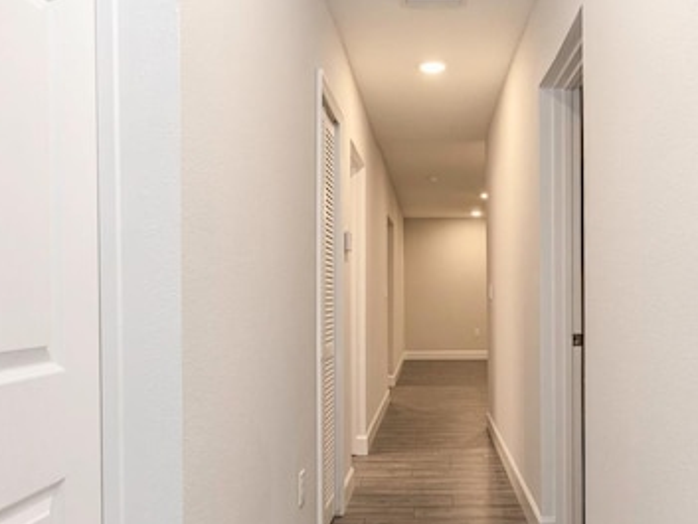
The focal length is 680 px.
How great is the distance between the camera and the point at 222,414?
1.57 m

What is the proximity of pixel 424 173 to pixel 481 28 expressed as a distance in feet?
13.0

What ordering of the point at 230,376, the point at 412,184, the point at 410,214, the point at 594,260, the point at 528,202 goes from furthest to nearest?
the point at 410,214 > the point at 412,184 > the point at 528,202 > the point at 594,260 > the point at 230,376

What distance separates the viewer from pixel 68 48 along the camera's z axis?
4.12 feet

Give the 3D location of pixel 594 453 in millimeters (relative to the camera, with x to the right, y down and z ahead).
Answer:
(760, 595, 2024)

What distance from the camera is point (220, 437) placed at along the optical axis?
1.56m

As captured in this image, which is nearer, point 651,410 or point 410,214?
point 651,410

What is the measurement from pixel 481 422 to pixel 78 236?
17.7 ft

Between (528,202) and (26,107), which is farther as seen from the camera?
(528,202)

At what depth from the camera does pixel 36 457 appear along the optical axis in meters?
1.13

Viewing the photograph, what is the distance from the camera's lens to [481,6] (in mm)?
3198

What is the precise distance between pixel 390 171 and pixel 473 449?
10.8ft

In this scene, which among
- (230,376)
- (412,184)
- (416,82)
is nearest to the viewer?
(230,376)

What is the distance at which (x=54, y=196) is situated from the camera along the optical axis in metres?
1.21

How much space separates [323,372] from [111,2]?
213 cm

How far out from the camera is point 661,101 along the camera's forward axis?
1.45 m

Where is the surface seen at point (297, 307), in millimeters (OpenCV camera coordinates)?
(-179, 166, 2473)

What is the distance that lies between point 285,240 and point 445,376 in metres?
7.55

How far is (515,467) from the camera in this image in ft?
12.9

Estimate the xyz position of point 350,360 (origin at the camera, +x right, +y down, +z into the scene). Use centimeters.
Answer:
(2, 62, 425)

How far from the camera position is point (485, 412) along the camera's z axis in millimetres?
6650

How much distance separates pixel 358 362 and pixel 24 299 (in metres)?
3.59
